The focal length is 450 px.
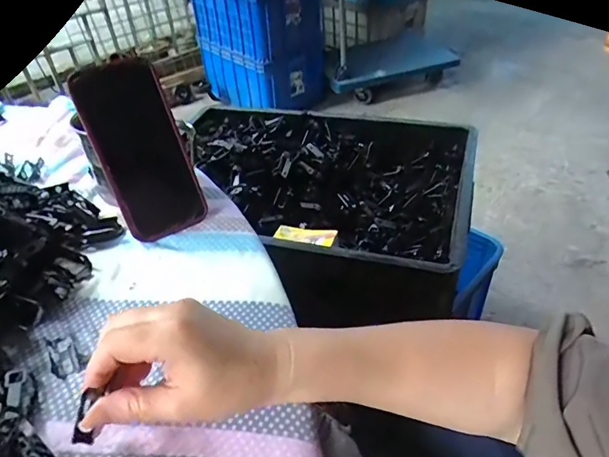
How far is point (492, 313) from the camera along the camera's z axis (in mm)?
1332

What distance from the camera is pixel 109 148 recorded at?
0.41m

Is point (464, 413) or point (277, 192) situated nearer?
point (464, 413)

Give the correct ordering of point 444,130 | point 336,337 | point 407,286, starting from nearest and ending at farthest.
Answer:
1. point 336,337
2. point 407,286
3. point 444,130

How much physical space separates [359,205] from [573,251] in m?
1.06

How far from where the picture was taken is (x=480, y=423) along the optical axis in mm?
320

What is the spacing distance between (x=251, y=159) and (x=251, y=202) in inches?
4.15

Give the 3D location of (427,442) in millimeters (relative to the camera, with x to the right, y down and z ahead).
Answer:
(104, 180, 379)

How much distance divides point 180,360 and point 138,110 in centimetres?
25.3

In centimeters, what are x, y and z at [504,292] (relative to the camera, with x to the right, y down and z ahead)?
(61.1, 19.5, 137.3)

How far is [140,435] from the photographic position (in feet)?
0.95

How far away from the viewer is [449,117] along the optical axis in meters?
2.33

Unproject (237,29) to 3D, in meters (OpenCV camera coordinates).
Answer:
(-0.341, -1.020, 2.306)

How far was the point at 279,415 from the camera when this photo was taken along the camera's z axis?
0.30m

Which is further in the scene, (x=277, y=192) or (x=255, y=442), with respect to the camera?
(x=277, y=192)

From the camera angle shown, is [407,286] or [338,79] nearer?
[407,286]

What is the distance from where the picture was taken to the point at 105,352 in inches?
10.17

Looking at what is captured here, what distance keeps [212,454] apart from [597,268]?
5.306 ft

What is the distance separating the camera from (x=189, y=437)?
0.29 meters

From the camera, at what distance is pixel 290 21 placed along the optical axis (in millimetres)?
2266

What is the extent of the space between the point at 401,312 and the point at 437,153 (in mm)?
366

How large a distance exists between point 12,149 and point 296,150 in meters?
0.54

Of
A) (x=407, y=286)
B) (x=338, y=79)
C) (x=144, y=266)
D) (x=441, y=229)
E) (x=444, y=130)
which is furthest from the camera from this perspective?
(x=338, y=79)
